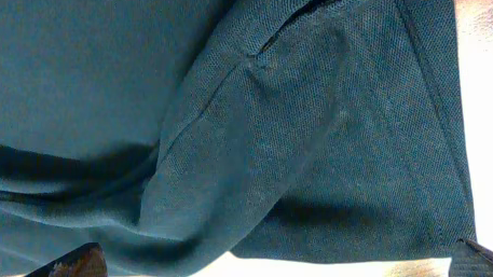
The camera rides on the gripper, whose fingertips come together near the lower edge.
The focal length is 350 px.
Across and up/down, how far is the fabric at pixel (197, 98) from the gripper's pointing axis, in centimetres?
left: 3 centimetres; up: 3 centimetres
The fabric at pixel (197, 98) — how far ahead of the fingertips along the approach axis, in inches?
3 inches
